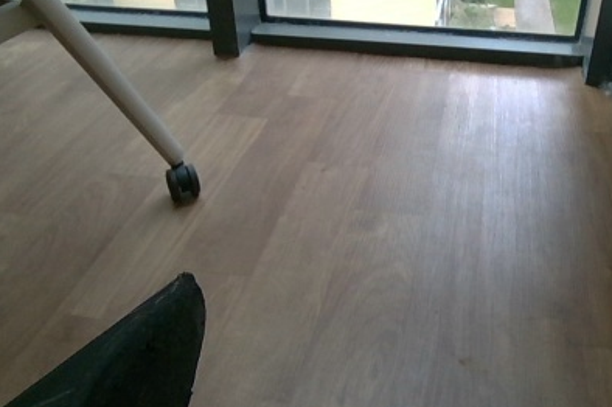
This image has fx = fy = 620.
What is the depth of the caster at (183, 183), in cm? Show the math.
Real size ≈ 5.8 cm
Edges: (177, 166), (190, 202)
Apparent size = √((190 - 177)² + (202 - 166)²) = 38 px
Depth = focal length × real size / apparent size = 620 × 5.8 / 38 = 94.6 cm
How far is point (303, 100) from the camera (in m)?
1.218
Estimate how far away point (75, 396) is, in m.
0.069
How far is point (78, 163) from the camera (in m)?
1.008
